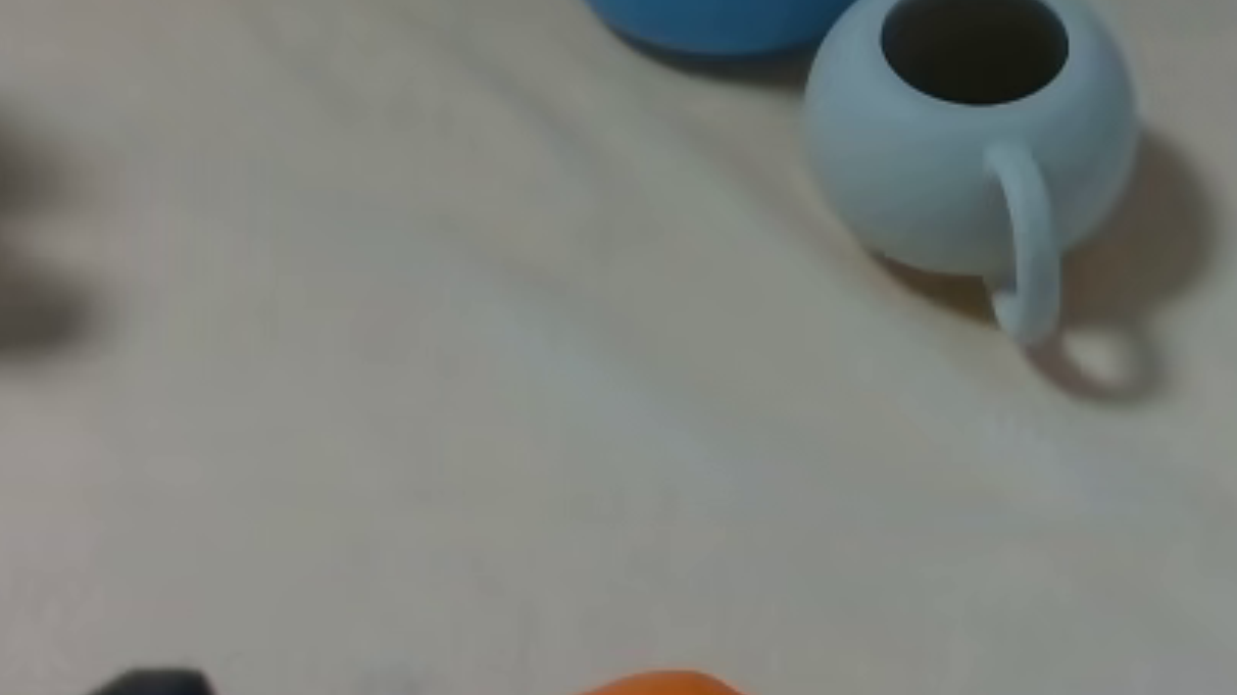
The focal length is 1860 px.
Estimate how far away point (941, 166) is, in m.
0.459
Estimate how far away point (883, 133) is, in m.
0.463
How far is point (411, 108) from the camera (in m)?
0.542
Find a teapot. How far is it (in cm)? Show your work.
Position in the image: (966, 120)
Endpoints: (831, 34), (1110, 210)
Size in the image = √((1110 − 831)² + (210 − 34)²) = 330 px
Physical size ≈ 8.6 cm
Distance from the camera = focal length × physical size / size in the image = 1860 × 8.6 / 330 = 48.5 cm
